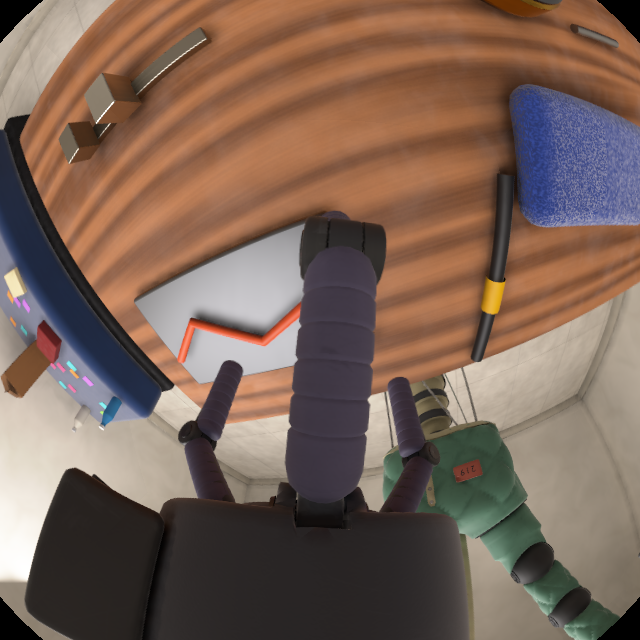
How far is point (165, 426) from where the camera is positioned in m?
2.045

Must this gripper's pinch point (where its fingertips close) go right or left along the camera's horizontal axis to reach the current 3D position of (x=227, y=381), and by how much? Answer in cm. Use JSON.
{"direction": "left", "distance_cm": 5.0}

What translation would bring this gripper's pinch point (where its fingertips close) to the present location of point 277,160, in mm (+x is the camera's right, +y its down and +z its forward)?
(-37, -145, 55)

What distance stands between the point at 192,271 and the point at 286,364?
0.154m

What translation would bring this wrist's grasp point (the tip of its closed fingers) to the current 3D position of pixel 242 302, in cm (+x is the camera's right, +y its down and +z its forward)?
(-8.1, -2.8, 12.5)

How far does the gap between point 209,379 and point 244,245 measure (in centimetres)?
21.2

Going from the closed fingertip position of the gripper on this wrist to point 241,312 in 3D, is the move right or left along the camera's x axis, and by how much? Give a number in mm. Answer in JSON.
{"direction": "left", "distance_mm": 84}

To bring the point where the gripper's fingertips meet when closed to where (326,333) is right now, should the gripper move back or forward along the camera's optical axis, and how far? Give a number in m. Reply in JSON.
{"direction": "back", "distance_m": 0.091}

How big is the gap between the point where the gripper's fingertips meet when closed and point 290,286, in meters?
0.123

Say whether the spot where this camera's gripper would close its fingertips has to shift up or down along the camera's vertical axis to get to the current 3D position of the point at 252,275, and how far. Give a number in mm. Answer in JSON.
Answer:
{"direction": "up", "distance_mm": 52}

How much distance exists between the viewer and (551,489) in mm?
1245

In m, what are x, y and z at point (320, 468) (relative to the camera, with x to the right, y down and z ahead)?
(0.000, 0.022, 0.034)

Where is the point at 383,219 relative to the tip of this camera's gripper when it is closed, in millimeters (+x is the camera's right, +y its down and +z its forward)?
(57, -100, 82)

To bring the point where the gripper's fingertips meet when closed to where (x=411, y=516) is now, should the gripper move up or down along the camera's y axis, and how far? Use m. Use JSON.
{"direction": "down", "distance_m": 0.025}

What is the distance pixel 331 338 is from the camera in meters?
0.039

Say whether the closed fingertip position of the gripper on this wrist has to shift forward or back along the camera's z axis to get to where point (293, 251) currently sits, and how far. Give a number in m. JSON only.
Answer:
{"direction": "forward", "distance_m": 0.091}

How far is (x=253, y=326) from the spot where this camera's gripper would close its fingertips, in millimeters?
161

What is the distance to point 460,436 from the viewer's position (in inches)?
20.66

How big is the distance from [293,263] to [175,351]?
211 mm

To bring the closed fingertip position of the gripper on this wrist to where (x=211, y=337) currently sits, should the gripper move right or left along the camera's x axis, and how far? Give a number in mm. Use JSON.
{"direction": "left", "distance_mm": 131}
